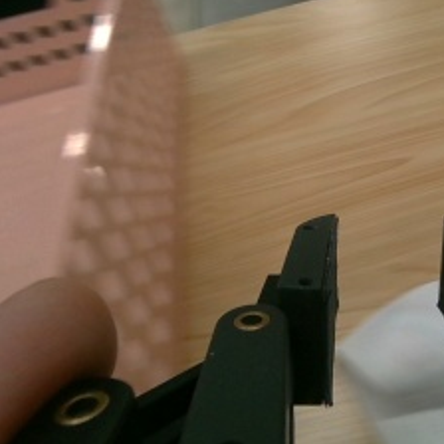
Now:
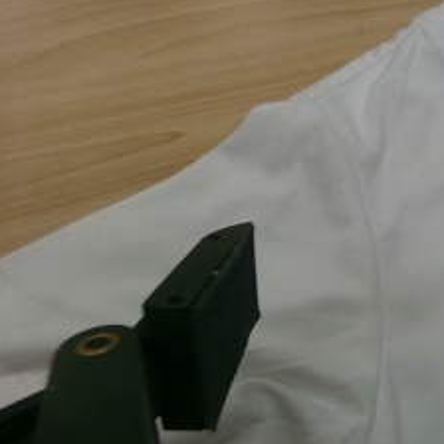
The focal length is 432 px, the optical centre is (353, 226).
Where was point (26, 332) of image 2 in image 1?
hidden
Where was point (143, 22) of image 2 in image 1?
[364, 83]
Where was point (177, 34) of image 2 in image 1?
[391, 89]
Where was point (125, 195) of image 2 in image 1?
[375, 202]
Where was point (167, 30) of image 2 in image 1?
[383, 87]
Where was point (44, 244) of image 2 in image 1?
hidden
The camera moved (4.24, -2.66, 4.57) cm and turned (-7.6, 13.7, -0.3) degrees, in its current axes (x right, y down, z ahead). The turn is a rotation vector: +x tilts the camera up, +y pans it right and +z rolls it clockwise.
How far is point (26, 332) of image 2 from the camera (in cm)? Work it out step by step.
In image 1: hidden, so can't triangulate
Depth by eye ≈ 12.6 cm
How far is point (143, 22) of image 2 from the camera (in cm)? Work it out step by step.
In image 1: (364, 83)
Lens distortion: small
Corrected for the turn = (364, 83) rotated by (7.6, -13.7, 0.3) degrees = (258, 11)
Disparity in x = 258 - 143 = 115 px
Pixels from centre = 258 - 353 = -95 px
Depth = (focal length · move right - pixels from centre · move ahead) / disparity = (432 · 4.24 - (-95) · 4.57) / 115 = (1831.68 - (-434.15)) / 115 = 2265.83 / 115 = 19.7 cm
